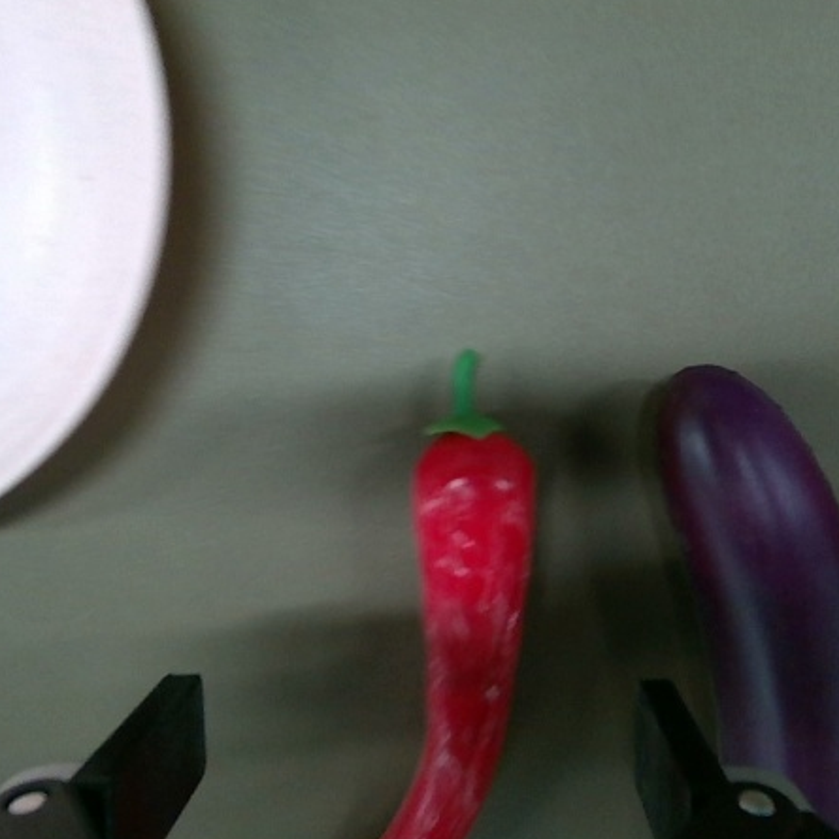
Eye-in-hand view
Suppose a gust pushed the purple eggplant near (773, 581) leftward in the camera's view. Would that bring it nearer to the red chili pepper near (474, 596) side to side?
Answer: yes
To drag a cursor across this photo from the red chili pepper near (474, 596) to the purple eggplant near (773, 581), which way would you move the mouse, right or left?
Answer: right
